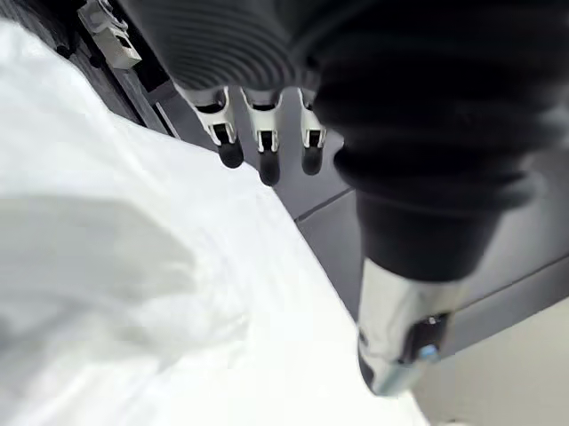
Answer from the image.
Depth estimate for the surface at (401, 45), please. Answer in centimeters. A rough figure will do. Say it as you would aloud. Five centimetres
What distance separates the surface at (36, 366) from the camera, in centimeters? A rough figure will do. Say it as you would aloud. Fourteen centimetres
Measure how far the surface at (527, 276) and the surface at (375, 380) are from each other. Answer in centimeters. A rough figure will do. Say it as you would aloud. One hundred eighty-six centimetres
Estimate how far from the lens the surface at (527, 276) is. Answer in centimeters. A rough figure will do. Say it as you would aloud. One hundred forty-five centimetres
Please estimate how far the surface at (401, 45) lies from the surface at (477, 263). Answer in centimeters. A rough figure will do. Say it as you would aloud. Five centimetres
What's the range from the camera to the surface at (375, 380), in centimeters? A rough figure will do. Say it as you would aloud. Nine centimetres
